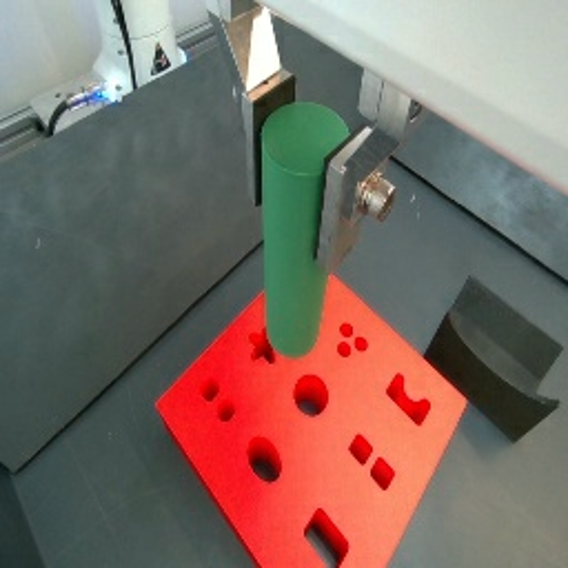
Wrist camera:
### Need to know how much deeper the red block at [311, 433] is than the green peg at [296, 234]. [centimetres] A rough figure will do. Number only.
20

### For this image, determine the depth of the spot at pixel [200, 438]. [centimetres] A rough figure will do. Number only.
33

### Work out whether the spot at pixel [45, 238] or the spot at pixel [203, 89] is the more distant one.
spot at pixel [203, 89]

